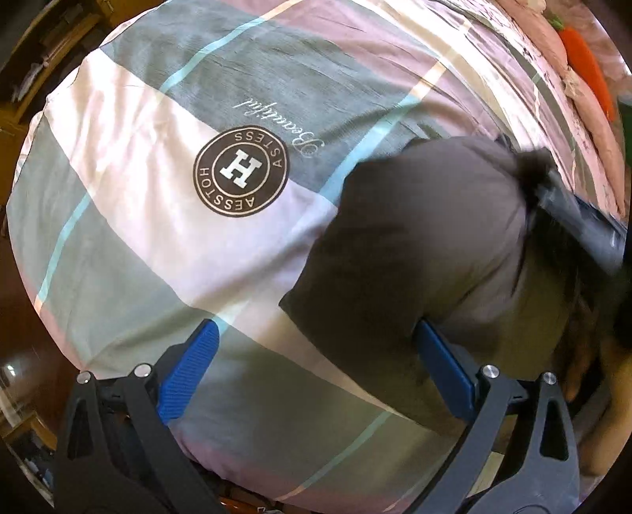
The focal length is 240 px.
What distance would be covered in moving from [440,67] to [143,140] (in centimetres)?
36.0

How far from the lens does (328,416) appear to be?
0.214 meters

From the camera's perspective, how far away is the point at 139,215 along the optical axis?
0.180 metres

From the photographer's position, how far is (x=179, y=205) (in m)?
0.186

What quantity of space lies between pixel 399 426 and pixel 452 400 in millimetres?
222

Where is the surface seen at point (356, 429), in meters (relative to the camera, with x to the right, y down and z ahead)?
(0.045, 0.199, 0.219)

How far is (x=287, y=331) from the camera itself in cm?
20.4

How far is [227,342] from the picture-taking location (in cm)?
19.8

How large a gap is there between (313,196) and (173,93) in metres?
0.185

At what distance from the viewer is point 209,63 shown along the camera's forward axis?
17.9 cm

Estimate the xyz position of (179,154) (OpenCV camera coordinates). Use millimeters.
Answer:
(-123, -89, 182)

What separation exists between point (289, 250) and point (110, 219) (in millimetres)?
183

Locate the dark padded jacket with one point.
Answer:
(427, 253)

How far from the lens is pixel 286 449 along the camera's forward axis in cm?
20.9

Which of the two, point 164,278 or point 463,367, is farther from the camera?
point 164,278

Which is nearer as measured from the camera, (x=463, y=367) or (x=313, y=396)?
(x=463, y=367)

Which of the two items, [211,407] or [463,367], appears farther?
[211,407]

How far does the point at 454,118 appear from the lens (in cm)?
20.7
